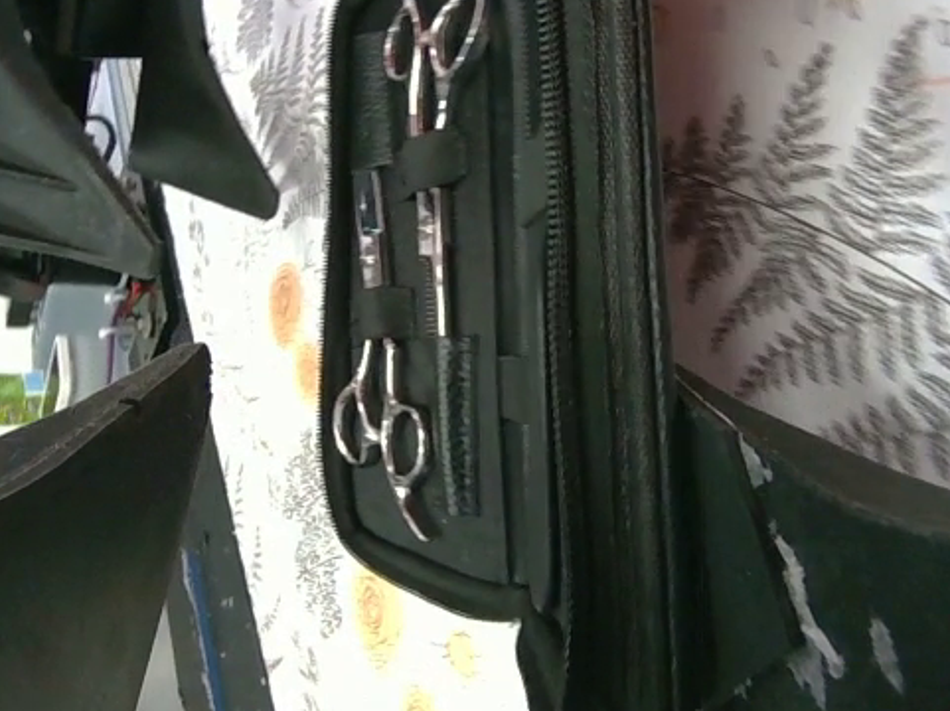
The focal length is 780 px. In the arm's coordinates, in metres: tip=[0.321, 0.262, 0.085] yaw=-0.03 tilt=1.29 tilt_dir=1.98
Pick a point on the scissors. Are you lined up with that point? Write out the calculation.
Scissors: pixel (429, 52)
Spot straight below the gripper: (653, 368)
Error right in the image: about -0.071 m
Error up in the image: about 0.105 m
Image right, in the arm's axes = (cos(yaw), sin(yaw)) = (cos(-0.03), sin(-0.03)) = (1.000, -0.030)
Image up, in the arm's axes = (-sin(yaw), cos(yaw)) = (0.030, 1.000)
Move = error right * image right + error up * image up = -0.071 * (1.000, -0.030) + 0.105 * (0.030, 1.000) = (-0.068, 0.107) m
New position = tip + move = (0.321, 0.262) + (-0.068, 0.107) = (0.253, 0.369) m
Length of the move = sqrt((-0.068)^2 + 0.107^2) = 0.127 m
Lined up (within 0.02 m)? 0.127 >= 0.02, so no
